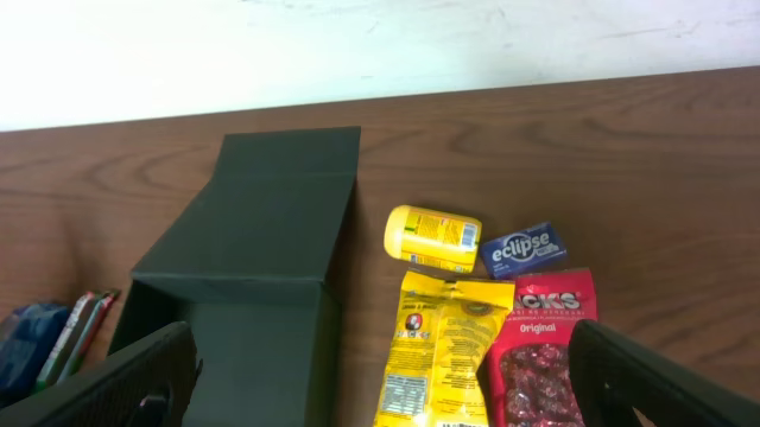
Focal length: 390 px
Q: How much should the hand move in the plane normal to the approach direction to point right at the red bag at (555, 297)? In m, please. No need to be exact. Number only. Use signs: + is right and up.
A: 0.17, -0.16
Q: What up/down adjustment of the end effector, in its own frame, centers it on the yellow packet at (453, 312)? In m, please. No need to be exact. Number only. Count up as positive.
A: -0.16
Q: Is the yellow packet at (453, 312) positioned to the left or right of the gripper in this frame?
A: right
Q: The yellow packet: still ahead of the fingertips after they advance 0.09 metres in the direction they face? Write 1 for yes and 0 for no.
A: 1
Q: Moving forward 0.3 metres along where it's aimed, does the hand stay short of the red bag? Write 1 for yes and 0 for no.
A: 0
